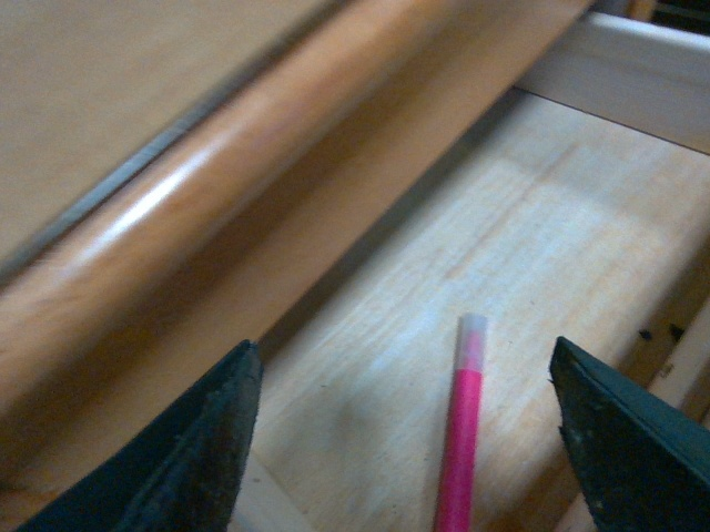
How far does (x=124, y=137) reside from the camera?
0.361 ft

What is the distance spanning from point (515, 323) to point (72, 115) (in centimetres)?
24.3

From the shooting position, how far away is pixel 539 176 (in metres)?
0.321

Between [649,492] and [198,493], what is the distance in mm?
73

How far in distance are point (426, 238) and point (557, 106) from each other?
0.155 m

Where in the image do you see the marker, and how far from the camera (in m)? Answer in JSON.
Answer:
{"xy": [462, 438], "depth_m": 0.235}

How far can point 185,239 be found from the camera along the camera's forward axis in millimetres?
105

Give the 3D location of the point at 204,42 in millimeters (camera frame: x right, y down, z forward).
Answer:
(-43, -66, 125)

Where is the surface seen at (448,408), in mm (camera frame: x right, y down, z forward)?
(54, 78, 253)

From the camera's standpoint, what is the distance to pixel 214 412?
0.077 m

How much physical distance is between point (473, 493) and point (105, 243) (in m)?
0.209

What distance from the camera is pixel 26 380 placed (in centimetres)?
9.3

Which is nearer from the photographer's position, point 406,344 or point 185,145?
point 185,145

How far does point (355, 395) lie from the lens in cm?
26.9

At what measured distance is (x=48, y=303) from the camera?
0.308ft

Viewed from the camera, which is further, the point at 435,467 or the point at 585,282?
the point at 585,282

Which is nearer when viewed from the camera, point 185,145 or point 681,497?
point 681,497

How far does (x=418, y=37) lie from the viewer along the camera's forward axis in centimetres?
12.3
